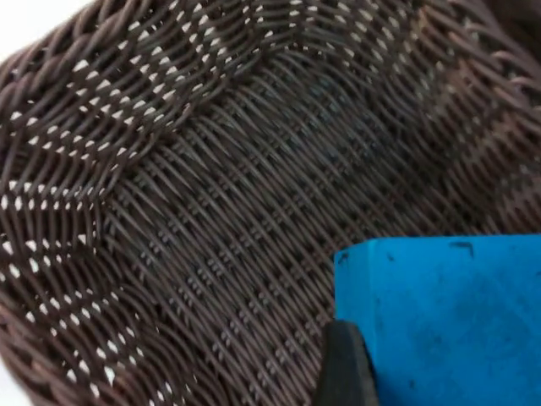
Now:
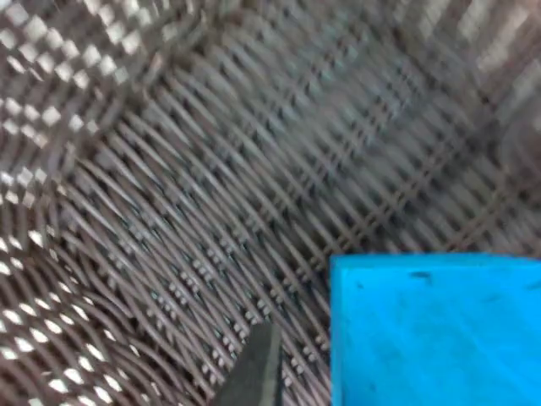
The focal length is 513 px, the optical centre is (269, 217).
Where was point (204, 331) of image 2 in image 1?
[214, 317]
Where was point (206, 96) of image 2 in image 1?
[222, 135]
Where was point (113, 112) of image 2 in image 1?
[150, 146]
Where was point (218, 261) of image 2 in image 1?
[227, 260]
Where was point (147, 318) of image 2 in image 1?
[169, 305]
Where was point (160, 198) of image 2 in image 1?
[184, 210]
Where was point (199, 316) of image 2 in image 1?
[210, 304]
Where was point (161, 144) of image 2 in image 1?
[185, 170]
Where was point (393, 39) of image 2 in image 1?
[363, 100]
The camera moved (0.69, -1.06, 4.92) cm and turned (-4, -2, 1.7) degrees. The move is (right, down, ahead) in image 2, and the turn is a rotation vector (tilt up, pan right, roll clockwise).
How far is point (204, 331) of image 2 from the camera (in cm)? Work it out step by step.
In image 1: (214, 317)
Lens distortion: small
With the camera's turn undone = (214, 317) rotated by (4, 2, -1.7) degrees = (235, 281)
Disparity in y = 281 - 331 = -50 px
Pixels from centre = 281 - 217 = 64 px
Depth = (focal length * move down - pixels from centre * move ahead) / disparity = (513 * (-1.06) - 64 * 4.92) / (-50) = (-543.78 - 314.88) / (-50) = -858.66 / (-50) = 17.2 cm
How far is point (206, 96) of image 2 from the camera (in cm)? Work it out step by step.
In image 1: (222, 135)
Lens distortion: small
With the camera's turn undone = (222, 135) rotated by (4, 2, -1.7) degrees = (237, 99)
Disparity in x = 237 - 206 = 31 px
Pixels from centre = 237 - 269 = -32 px
Depth = (focal length * move right - pixels from centre * move ahead) / disparity = (513 * 0.69 - (-32) * 4.92) / 31 = (353.97 - (-157.44)) / 31 = 511.41 / 31 = 16.5 cm
